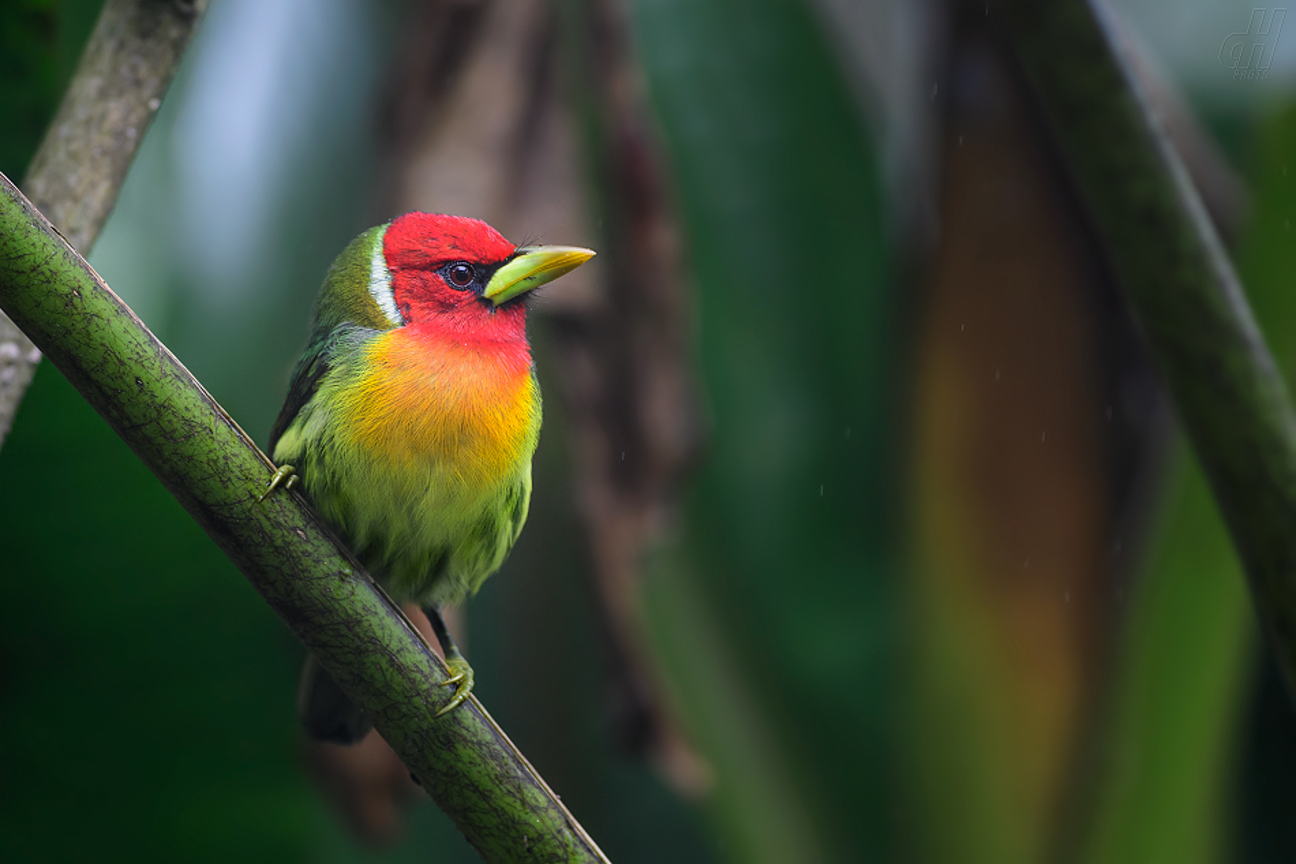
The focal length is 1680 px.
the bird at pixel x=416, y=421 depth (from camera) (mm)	381
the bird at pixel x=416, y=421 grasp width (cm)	5.9
